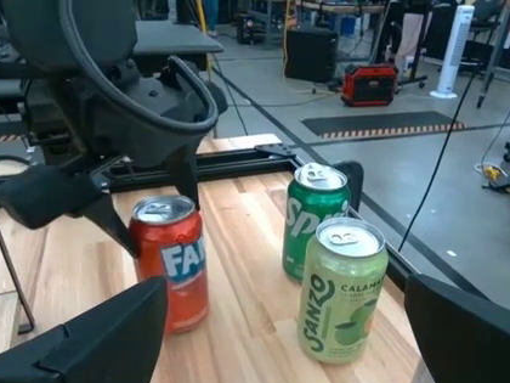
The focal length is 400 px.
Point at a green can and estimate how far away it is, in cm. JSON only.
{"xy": [347, 257], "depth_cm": 29.5}
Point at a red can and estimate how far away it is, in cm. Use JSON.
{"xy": [166, 224], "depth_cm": 31.9}
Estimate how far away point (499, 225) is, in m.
2.100
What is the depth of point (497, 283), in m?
1.698
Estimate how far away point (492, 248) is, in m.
1.926
